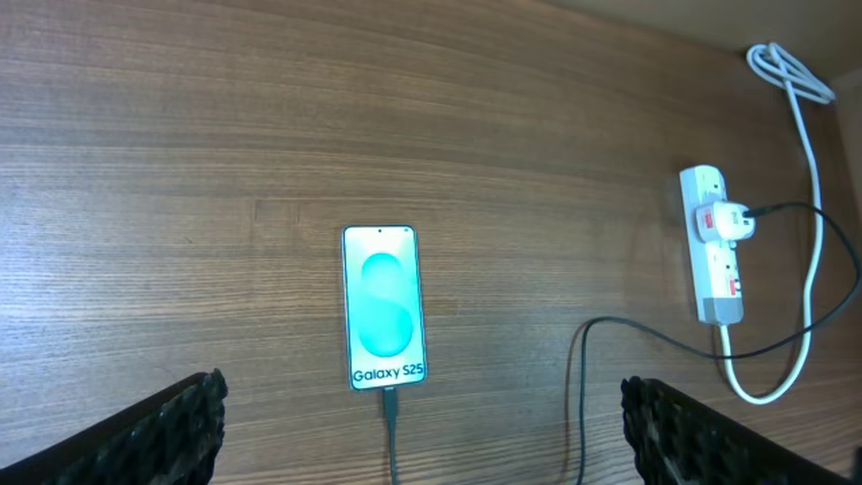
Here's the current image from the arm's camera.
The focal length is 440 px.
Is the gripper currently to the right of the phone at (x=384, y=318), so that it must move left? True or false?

true

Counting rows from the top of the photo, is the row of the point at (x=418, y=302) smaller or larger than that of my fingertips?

smaller

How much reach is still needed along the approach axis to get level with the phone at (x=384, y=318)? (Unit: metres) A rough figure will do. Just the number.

0.25

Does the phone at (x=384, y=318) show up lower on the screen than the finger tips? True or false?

false

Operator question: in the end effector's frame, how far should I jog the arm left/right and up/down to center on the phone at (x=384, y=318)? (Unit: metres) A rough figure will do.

left 0.04 and down 0.16

